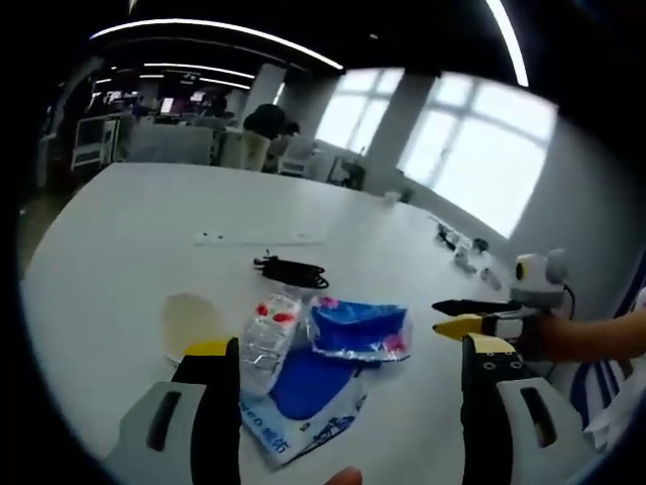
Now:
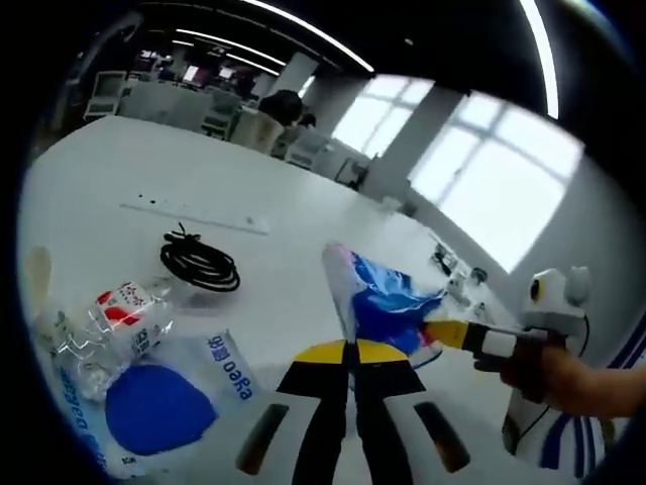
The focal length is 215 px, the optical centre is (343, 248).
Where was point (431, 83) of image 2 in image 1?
[401, 71]
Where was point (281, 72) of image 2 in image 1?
[251, 85]
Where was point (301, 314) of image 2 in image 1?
[367, 295]
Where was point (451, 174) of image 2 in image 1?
[438, 155]
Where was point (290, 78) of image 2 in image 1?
[262, 89]
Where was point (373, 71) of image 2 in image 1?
[343, 68]
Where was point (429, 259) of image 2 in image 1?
[434, 239]
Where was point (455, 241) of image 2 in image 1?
[453, 218]
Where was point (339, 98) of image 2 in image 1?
[315, 100]
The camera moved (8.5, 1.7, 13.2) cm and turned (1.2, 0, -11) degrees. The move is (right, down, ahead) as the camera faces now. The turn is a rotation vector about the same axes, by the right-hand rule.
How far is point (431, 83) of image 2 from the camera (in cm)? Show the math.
Same point in image 1: (401, 71)
Lens distortion: too large to triangulate
Depth by eye ≈ 243.3 cm
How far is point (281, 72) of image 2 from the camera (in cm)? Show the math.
Same point in image 1: (251, 85)
Lens distortion: too large to triangulate
Depth by eye ≈ 370.2 cm
